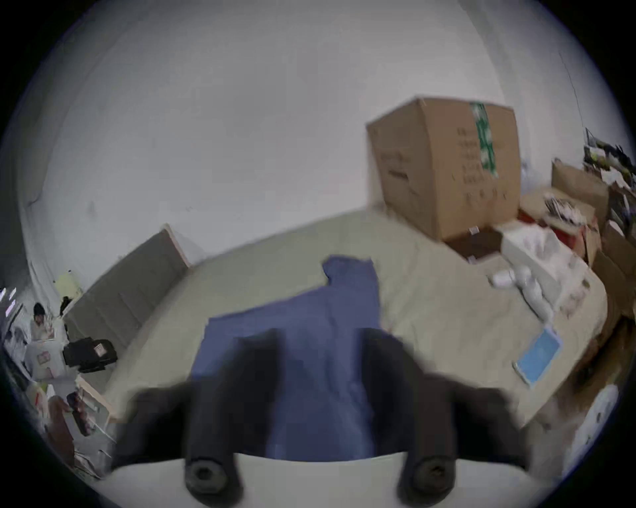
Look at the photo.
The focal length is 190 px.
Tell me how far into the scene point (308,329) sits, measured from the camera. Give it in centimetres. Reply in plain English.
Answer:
Approximately 43.9 cm.
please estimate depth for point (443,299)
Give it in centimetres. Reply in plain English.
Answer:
Roughly 39.5 cm from the viewpoint.
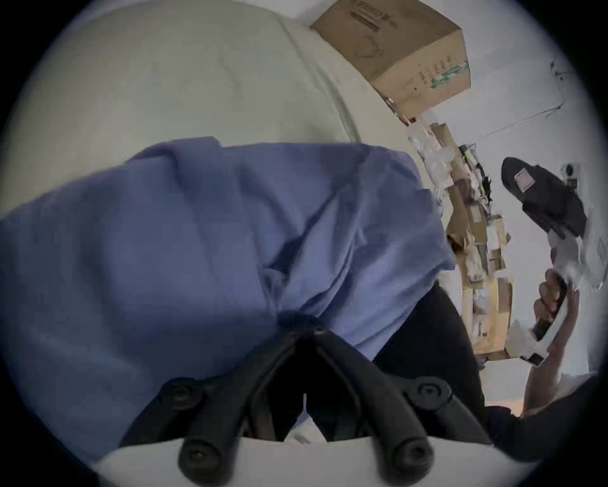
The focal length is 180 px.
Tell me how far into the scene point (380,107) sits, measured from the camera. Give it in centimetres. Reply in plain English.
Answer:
Approximately 37.6 cm.
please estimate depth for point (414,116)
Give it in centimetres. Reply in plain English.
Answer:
Roughly 74.7 cm from the viewpoint.
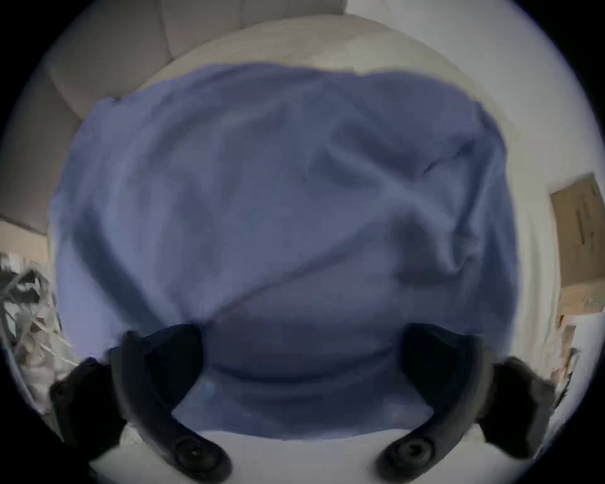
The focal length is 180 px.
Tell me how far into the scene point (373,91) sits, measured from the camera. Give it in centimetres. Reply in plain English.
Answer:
Approximately 10.5 cm.
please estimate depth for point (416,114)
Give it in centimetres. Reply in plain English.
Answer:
Roughly 10.3 cm from the viewpoint.
